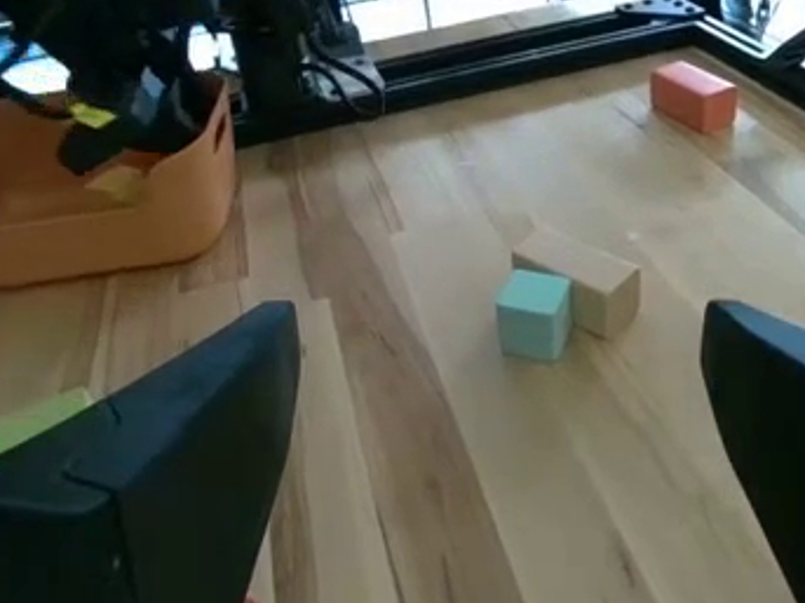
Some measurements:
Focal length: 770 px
Operator: What's the spacing between the jaw tips and the teal cube (millimeters)? Leave out the unit.
Robot: 256
